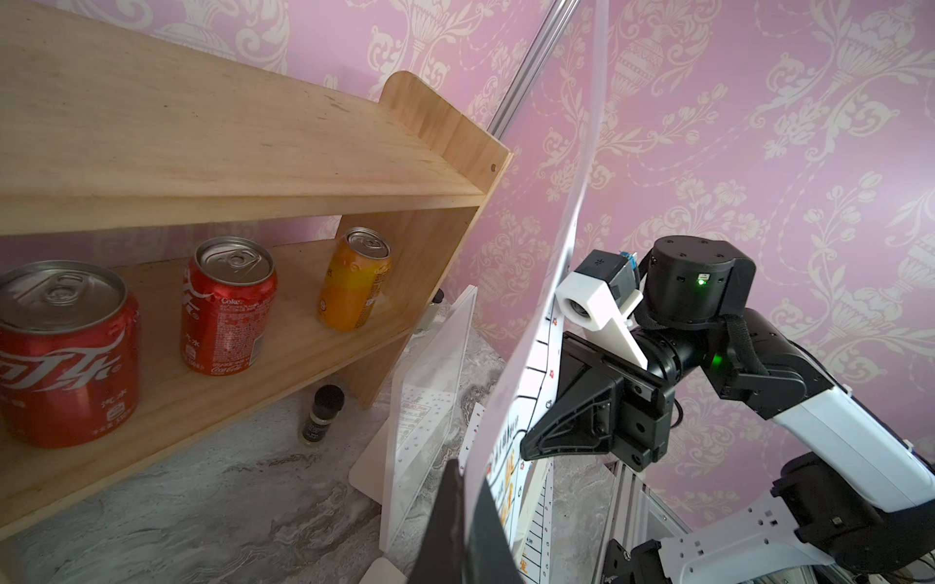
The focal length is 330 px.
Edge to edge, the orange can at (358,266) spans 2.4in.
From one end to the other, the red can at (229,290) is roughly 4.7in.
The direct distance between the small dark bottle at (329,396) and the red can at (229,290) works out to 10.3in.
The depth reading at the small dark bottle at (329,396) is 18.5in.
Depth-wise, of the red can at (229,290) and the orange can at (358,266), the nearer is the red can.
